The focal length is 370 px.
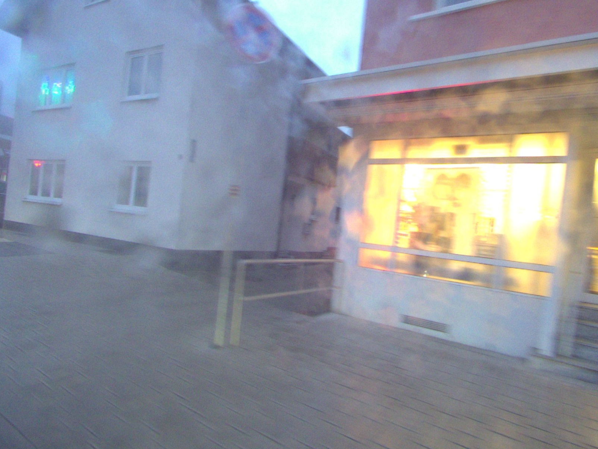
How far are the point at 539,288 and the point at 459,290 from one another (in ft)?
3.16

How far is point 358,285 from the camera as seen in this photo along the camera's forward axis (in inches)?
237

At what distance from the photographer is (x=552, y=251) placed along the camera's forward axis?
446 centimetres

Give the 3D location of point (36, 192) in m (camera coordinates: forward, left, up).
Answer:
(12.53, 8.53, 0.98)

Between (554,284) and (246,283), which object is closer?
(554,284)

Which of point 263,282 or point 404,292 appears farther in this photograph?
point 263,282

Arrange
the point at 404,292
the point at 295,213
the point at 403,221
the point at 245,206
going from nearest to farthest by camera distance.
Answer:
the point at 404,292, the point at 403,221, the point at 245,206, the point at 295,213

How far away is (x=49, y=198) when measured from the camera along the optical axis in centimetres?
1168

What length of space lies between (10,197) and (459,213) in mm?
14057

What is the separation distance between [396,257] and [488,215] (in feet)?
4.75

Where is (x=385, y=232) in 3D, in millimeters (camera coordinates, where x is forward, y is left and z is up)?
(5865, -1400, -119)

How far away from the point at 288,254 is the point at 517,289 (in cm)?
937

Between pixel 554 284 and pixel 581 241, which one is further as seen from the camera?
pixel 581 241

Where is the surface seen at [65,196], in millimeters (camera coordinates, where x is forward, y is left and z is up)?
(11053, 6715, 753)

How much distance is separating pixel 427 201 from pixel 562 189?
1.75 metres

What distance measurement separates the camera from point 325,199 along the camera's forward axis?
1468 cm

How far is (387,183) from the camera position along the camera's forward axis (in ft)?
19.6

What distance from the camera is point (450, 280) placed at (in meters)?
5.17

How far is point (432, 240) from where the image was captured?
549cm

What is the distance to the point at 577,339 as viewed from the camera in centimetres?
440

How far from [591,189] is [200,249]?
7884mm

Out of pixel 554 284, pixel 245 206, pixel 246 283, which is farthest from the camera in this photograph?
pixel 245 206

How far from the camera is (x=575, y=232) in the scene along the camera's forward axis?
515 centimetres
